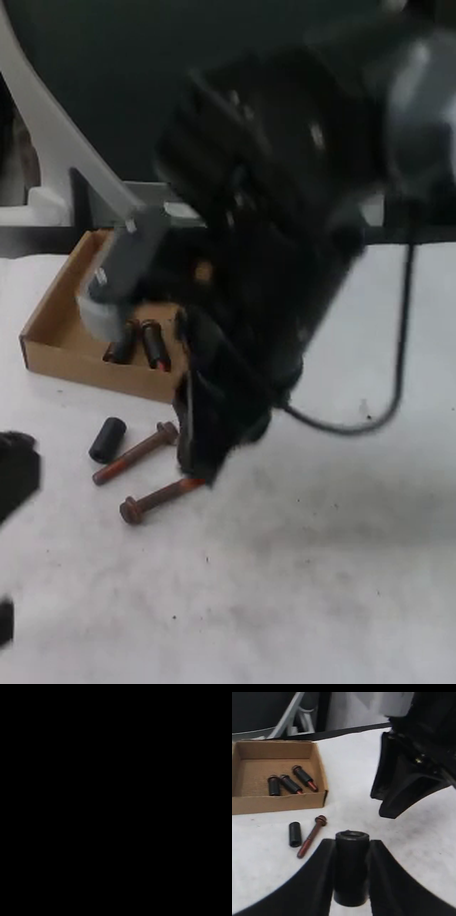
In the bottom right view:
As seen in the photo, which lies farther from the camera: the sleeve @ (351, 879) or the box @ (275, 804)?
the box
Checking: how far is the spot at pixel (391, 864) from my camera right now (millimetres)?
approximately 91 mm
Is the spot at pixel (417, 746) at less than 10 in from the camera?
yes
